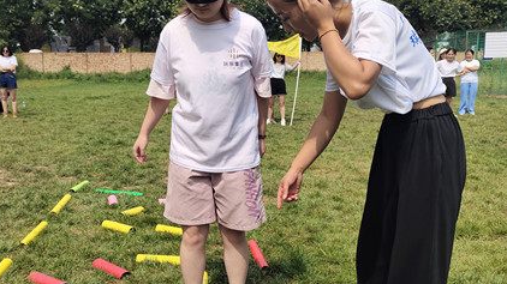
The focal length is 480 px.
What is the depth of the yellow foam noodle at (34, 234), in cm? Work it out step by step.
Edge pixels: (21, 245), (47, 221)
Physical size ≈ 34.0 cm
Size in the image = √((47 − 21)² + (245 − 221)²) = 35 px
Depth = focal length × physical size / size in the image = 480 × 34.0 / 35 = 466.3 cm
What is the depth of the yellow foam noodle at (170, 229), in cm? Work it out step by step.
Edge pixels: (155, 227), (182, 232)
Physical size ≈ 28.2 cm
Size in the image = √((182 − 155)² + (232 − 227)²) = 27 px
Depth = focal length × physical size / size in the image = 480 × 28.2 / 27 = 501.3 cm
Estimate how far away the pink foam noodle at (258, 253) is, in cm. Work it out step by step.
Edge pixels: (249, 239), (265, 268)
Physical size ≈ 28.6 cm
Size in the image = √((265 − 249)² + (268 − 239)²) = 33 px
Depth = focal length × physical size / size in the image = 480 × 28.6 / 33 = 416.0 cm
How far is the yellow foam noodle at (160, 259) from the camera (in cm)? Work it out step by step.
Edge pixels: (135, 257), (180, 260)
Physical size ≈ 38.3 cm
Size in the image = √((180 − 135)² + (260 − 257)²) = 45 px
Depth = focal length × physical size / size in the image = 480 × 38.3 / 45 = 408.5 cm
